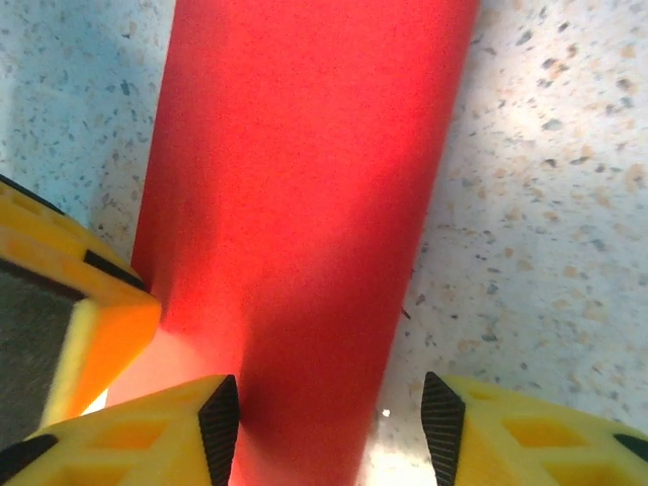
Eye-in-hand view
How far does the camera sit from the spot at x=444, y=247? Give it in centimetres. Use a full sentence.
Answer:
The camera sees the spot at x=444, y=247 at a depth of 9.6 cm.
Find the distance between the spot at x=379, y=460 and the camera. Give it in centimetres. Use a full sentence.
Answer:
As far as I can tell, the spot at x=379, y=460 is 10.5 cm from the camera.
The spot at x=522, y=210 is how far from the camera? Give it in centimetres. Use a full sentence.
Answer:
The estimated depth of the spot at x=522, y=210 from the camera is 9.0 cm.
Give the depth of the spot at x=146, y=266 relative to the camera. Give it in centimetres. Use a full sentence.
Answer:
In this image, the depth of the spot at x=146, y=266 is roughly 12.4 cm.
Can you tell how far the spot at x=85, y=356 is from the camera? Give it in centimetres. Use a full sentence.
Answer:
The camera is separated from the spot at x=85, y=356 by 8.4 cm.
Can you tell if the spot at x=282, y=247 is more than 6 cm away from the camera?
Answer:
yes
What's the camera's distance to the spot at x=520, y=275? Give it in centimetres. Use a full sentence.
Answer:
Along the camera's viewing axis, the spot at x=520, y=275 is 9.1 cm out.
